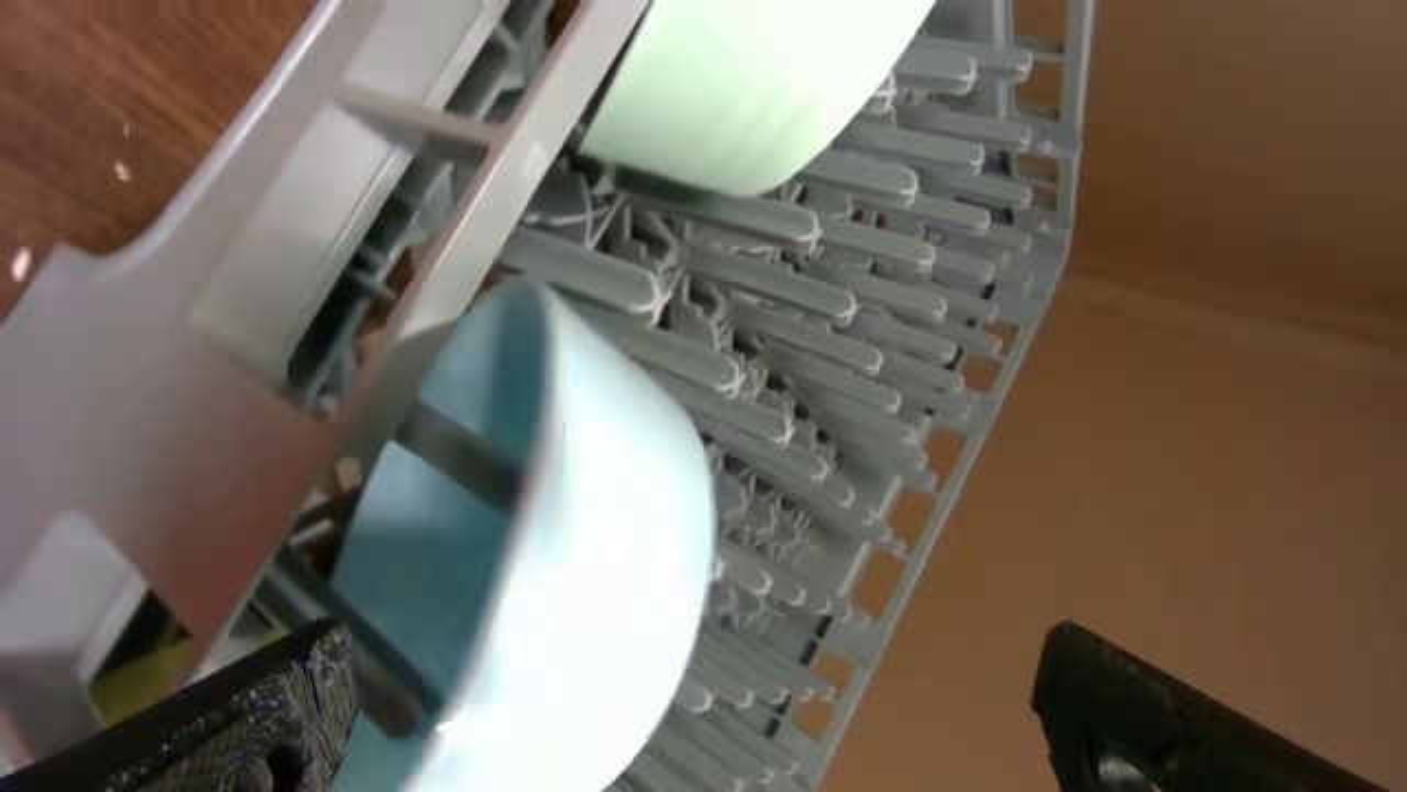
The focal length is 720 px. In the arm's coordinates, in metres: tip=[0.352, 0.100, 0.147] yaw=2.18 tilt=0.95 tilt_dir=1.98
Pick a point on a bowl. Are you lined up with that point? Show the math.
Bowl: at (585, 548)
Where the gripper would land if lowered vertically: (549, 564)
Error right in the image ~ 0.007 m
Error up in the image ~ -0.002 m
Image right, in the arm's axes = (cos(yaw), sin(yaw)) = (cos(2.18), sin(2.18)) = (-0.572, 0.820)
Image up, in the arm's axes = (-sin(yaw), cos(yaw)) = (-0.820, -0.572)
Move = error right * image right + error up * image up = 0.007 * (-0.572, 0.820) + (-0.002) * (-0.820, -0.572) = (-0.002, 0.007) m
New position = tip + move = (0.352, 0.100) + (-0.002, 0.007) = (0.350, 0.107) m
Length of the move = sqrt((-0.002)**2 + 0.007**2) = 0.007 m
Lined up (within 0.02 m)? 0.007 < 0.02, so yes
